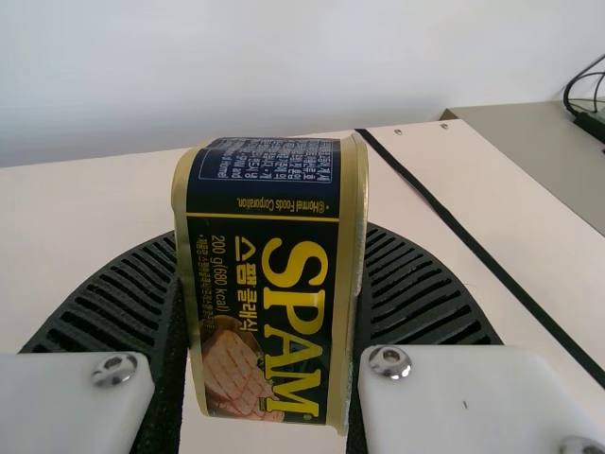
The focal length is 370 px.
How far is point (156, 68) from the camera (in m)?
0.39
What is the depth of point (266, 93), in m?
0.49
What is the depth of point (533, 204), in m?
0.60
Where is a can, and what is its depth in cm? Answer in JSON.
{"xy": [269, 208], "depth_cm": 8.9}
